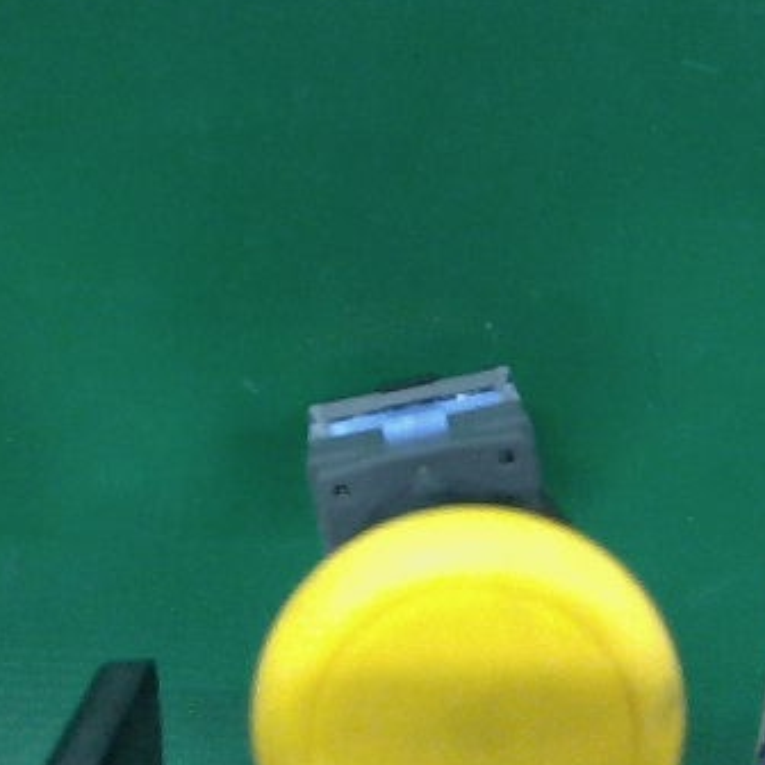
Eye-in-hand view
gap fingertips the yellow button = 4.2 cm
